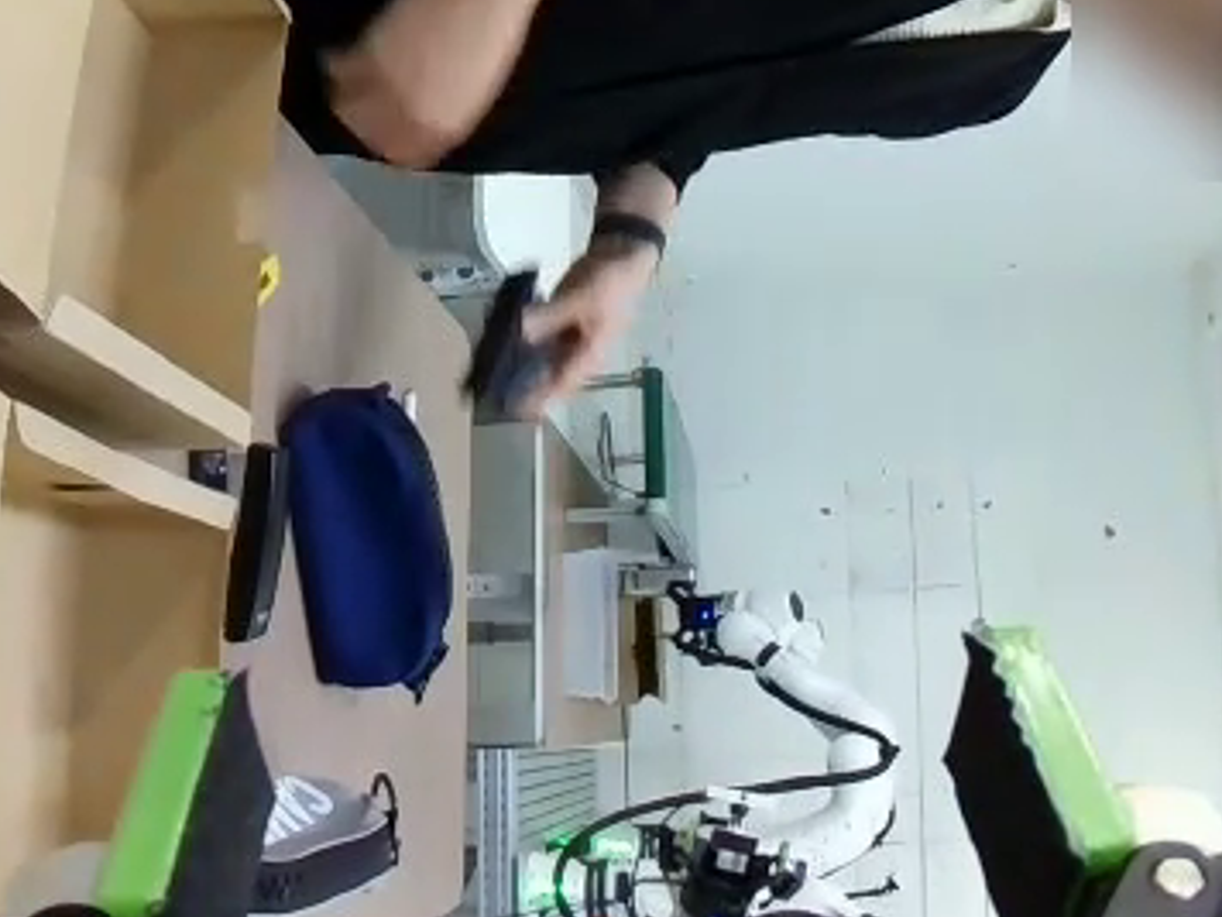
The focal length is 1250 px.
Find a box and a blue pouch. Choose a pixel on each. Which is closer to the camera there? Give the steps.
Box: at (12, 8), depth ~ 38.0 cm
Blue pouch: at (369, 534), depth ~ 88.0 cm
Compare the depths: 38.0 < 88.0
Closer: box
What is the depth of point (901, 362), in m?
3.439
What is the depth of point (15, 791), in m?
0.495
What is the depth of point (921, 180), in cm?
309.2
